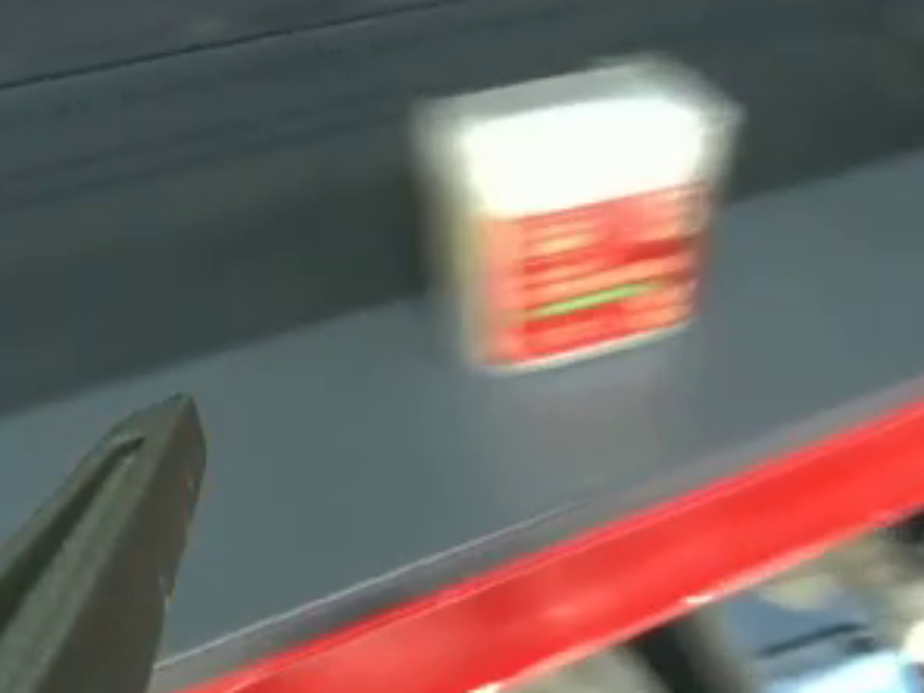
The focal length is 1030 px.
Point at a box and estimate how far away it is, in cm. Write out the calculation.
Location: (575, 157)
Edge pixels: (560, 74), (617, 346)
Span in the image = sqrt((617 - 560)**2 + (346 - 74)**2) = 278 px
Actual span ~ 9.9 cm
Depth = focal length * actual span / span in the image = 1030 * 9.9 / 278 = 36.7 cm
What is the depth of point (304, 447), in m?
0.37
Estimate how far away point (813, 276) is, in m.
0.44
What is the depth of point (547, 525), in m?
0.34
